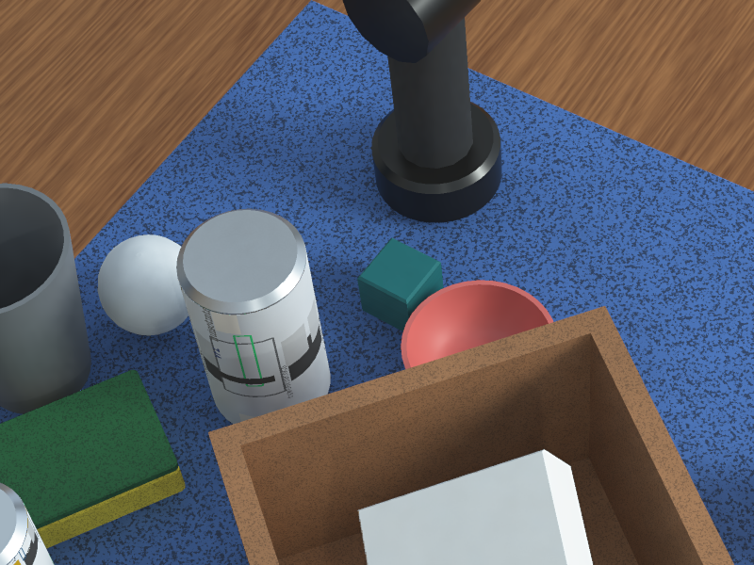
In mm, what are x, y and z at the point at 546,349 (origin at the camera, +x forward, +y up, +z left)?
(869, -32, -81)

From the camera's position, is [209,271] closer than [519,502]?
No

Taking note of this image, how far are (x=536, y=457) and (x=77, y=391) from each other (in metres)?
0.33

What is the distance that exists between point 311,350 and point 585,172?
22.7 cm

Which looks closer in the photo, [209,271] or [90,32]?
[209,271]

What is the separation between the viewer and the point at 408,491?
93.2 cm

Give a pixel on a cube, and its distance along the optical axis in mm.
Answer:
(398, 282), 1005 mm

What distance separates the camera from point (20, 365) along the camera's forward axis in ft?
3.17

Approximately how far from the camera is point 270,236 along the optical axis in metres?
0.92

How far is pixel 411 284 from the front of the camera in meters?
1.00

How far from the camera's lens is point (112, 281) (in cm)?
100.3

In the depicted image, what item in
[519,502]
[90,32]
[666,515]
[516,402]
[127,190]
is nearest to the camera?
[519,502]

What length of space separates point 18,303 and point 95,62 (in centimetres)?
120.6

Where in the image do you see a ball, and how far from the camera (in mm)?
(142, 285), 997 mm

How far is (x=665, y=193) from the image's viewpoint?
3.504ft

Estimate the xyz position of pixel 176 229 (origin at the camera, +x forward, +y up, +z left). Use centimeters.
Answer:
(108.4, 3.2, 11.9)

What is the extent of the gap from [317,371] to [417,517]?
0.611 feet

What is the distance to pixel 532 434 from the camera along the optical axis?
92.7 cm

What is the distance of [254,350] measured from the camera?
924mm
